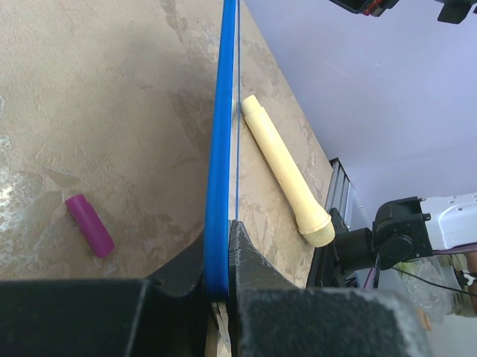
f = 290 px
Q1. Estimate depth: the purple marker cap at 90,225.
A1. roughly 17.8 cm

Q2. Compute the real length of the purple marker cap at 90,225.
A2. roughly 4.2 cm

